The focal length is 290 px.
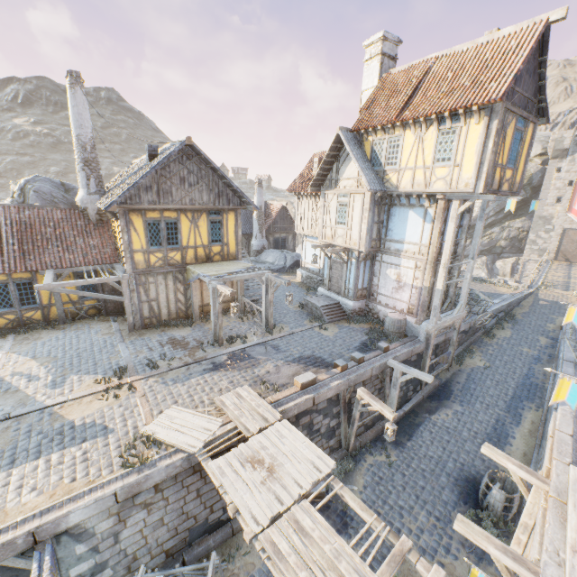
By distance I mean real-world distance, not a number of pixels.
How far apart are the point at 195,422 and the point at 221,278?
6.23 m

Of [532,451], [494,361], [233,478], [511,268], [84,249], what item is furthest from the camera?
[511,268]

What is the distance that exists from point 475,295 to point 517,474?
53.0 feet

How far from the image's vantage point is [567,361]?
41.3 feet

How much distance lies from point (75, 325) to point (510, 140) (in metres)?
21.2

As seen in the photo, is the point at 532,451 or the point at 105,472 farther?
the point at 532,451

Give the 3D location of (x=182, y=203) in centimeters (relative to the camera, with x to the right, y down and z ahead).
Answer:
(-507, -408, 1380)

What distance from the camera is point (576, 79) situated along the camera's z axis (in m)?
73.8

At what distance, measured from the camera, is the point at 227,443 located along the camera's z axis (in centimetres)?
776

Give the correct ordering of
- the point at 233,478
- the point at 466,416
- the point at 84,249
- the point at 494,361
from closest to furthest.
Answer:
the point at 233,478 < the point at 466,416 < the point at 84,249 < the point at 494,361

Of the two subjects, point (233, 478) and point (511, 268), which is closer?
point (233, 478)

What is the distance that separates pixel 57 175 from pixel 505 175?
78.7 meters

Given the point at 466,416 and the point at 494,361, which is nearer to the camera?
the point at 466,416

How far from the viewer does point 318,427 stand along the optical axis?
420 inches

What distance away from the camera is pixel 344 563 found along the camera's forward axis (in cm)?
523

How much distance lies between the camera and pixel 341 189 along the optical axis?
53.1 ft

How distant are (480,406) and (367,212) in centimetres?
1090

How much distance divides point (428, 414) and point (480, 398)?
294cm

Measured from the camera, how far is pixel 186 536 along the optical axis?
8.01 metres

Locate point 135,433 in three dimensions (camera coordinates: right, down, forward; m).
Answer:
(-4.24, 4.01, 8.00)

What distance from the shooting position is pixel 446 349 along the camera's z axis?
53.9 ft

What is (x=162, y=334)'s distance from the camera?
1413 centimetres

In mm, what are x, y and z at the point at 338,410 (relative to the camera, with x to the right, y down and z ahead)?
(1944, 4747, 11211)
